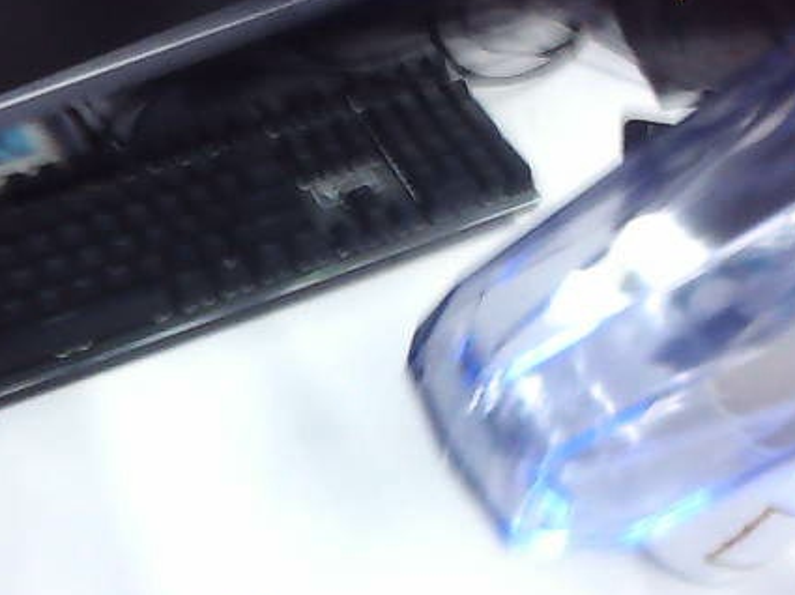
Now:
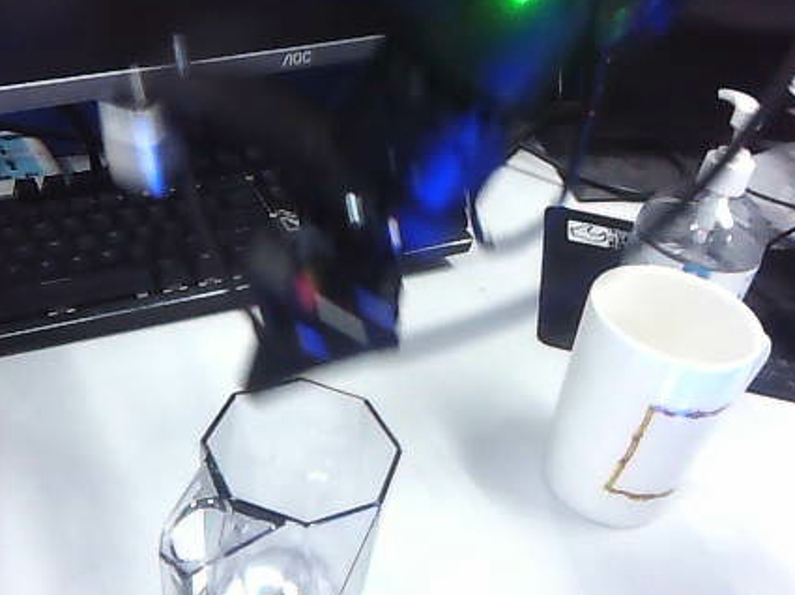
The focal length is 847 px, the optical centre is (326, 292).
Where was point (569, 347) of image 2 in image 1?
hidden
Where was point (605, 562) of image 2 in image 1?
out of view
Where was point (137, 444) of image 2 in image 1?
[172, 514]
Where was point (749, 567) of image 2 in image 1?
out of view
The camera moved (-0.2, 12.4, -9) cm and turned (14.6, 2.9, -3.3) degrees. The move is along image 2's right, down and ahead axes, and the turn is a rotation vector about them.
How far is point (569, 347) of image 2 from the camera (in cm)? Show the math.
In image 1: hidden, so can't triangulate
Depth by eye ≈ 58.4 cm
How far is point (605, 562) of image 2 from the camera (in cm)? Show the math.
In image 1: out of view, so can't triangulate
Depth by eye ≈ 44.1 cm
